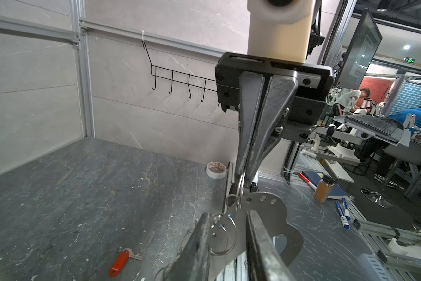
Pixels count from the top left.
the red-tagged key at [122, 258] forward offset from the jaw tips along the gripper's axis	14.9 centimeters
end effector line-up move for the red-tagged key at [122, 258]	left by 24.3 centimeters, then down by 32.9 centimeters
